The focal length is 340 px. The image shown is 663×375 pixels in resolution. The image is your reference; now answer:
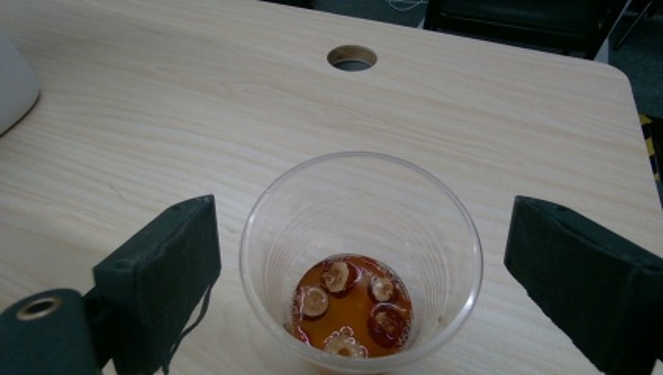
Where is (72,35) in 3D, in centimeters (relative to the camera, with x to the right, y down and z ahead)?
(-28.1, -16.6, 36.7)

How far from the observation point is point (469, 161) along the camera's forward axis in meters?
0.250

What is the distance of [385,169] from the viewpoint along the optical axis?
0.399 feet

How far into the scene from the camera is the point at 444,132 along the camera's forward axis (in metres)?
0.270

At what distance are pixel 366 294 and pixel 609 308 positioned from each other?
3.90 inches

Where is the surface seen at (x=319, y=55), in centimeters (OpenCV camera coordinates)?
(-1.1, -13.2, 34.1)

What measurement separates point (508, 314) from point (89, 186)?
276mm

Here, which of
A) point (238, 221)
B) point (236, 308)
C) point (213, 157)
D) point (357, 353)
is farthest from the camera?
point (213, 157)

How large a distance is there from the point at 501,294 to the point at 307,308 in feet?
0.361

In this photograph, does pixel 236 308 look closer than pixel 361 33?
Yes

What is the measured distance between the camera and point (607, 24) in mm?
856

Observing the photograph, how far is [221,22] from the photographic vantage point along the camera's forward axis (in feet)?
1.267

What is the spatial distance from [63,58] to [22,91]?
0.263ft

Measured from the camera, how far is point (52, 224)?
0.215 meters

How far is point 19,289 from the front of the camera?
187mm

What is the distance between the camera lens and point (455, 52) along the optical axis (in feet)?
1.130

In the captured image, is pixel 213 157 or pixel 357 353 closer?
pixel 357 353
